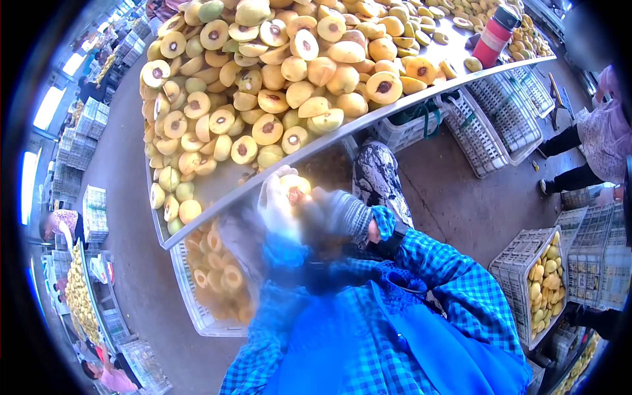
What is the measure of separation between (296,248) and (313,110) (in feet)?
0.891

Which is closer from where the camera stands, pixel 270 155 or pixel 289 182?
pixel 289 182

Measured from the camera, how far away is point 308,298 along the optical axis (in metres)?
0.296

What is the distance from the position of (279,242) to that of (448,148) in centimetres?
91.2

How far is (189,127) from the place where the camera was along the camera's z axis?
1.351 ft

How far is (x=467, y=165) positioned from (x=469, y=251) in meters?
0.421

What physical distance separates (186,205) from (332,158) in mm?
577

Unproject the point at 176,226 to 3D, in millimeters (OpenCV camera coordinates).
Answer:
(-451, 71, 449)

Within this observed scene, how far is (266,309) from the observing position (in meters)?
0.293

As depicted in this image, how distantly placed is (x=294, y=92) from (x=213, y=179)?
12.48 inches

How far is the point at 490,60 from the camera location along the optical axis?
42.0cm

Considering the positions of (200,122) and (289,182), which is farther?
(200,122)

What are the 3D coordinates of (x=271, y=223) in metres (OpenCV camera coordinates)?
(-0.098, 0.035, 0.310)

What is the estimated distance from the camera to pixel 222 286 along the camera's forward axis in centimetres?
60.4

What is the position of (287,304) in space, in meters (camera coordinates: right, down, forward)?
(-0.074, 0.165, 0.289)

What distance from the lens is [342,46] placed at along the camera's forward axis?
0.336 meters

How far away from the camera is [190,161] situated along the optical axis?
1.406 ft

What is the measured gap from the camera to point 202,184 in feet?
1.610

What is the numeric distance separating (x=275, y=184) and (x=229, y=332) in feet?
2.291

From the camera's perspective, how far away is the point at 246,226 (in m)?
0.424
